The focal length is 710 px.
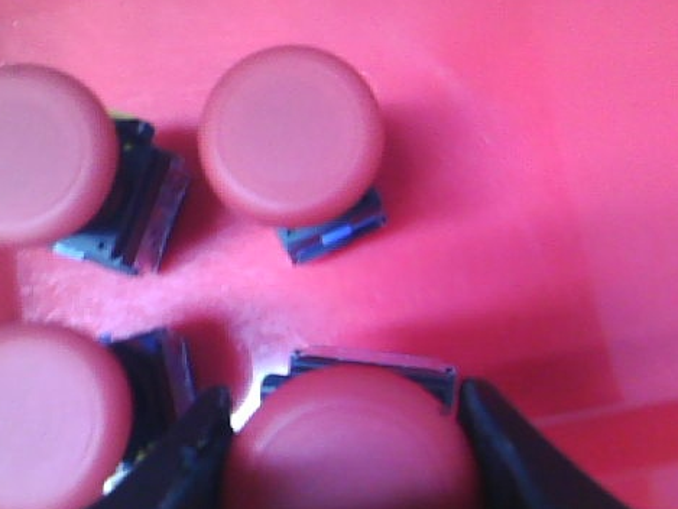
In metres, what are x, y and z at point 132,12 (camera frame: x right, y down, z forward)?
(-0.066, -0.078, 0.229)

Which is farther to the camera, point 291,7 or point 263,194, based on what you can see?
point 291,7

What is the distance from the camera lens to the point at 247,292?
8.56 inches

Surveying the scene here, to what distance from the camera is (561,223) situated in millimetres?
219

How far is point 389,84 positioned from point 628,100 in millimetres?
75

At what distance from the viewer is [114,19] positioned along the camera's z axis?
9.01 inches

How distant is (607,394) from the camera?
0.211 metres

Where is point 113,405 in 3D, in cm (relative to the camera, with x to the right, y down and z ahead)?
(-4.4, 2.9, 14.0)

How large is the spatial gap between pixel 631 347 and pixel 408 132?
0.306 feet

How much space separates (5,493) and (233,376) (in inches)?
3.28

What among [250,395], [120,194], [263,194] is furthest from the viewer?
[250,395]

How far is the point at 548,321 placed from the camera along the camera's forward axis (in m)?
0.214

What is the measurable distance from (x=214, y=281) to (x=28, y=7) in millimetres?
108

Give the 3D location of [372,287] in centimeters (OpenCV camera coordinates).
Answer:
(1.0, 1.0, 21.7)

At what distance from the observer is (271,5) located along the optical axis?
9.02 inches

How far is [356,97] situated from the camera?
0.148 m

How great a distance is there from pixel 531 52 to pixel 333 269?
3.68 inches

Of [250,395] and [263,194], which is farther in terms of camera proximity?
[250,395]

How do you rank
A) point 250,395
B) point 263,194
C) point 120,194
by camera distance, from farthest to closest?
1. point 250,395
2. point 120,194
3. point 263,194

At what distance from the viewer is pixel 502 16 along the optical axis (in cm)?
22.8

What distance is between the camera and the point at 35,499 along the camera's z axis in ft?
0.450

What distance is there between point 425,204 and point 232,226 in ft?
0.198

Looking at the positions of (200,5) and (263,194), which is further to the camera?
(200,5)
